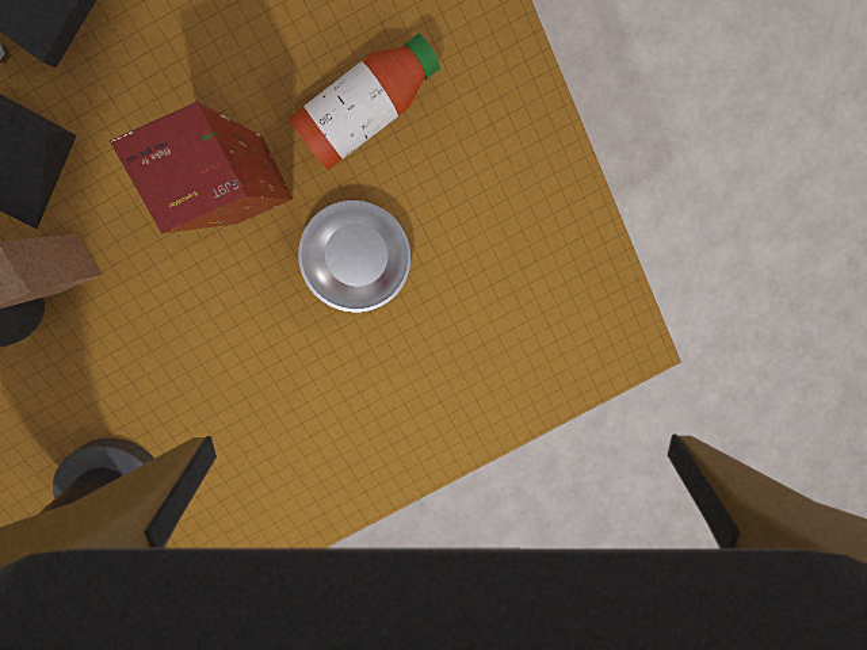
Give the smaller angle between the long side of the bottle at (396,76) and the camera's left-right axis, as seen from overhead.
~36°
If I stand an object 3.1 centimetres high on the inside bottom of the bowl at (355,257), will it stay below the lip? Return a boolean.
false
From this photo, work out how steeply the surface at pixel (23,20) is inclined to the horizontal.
~0°
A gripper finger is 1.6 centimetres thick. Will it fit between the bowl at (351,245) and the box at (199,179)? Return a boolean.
true
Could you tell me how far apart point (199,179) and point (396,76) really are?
~17.4 centimetres
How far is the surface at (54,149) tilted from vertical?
~0°
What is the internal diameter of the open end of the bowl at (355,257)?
~8.9 centimetres
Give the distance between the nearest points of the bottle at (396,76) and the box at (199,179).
~2.9 centimetres
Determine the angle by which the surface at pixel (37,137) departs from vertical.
~67°
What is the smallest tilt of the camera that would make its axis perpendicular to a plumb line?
~76°
